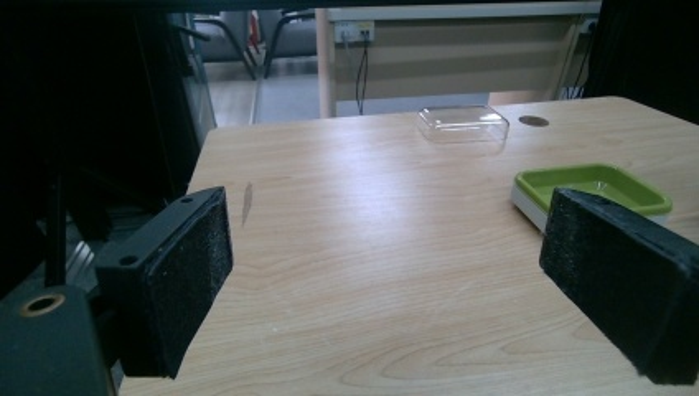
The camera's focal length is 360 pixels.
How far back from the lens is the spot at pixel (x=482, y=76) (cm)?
172
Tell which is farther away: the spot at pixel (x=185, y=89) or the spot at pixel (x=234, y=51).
spot at pixel (x=234, y=51)
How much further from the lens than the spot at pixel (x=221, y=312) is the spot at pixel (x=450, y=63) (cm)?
137
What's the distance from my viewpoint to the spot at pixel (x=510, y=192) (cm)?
43
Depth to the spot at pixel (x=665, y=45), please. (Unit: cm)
115
